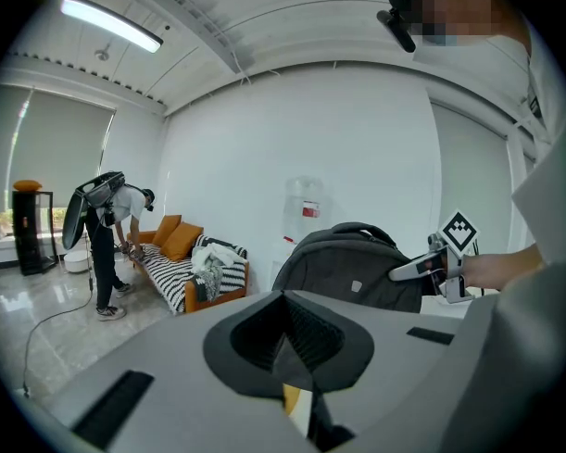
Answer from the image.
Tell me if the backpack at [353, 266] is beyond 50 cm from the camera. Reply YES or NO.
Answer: NO
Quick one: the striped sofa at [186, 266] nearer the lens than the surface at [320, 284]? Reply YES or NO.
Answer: NO
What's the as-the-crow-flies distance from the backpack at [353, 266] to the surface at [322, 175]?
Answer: The direct distance between the backpack at [353, 266] and the surface at [322, 175] works out to 97.6 cm.
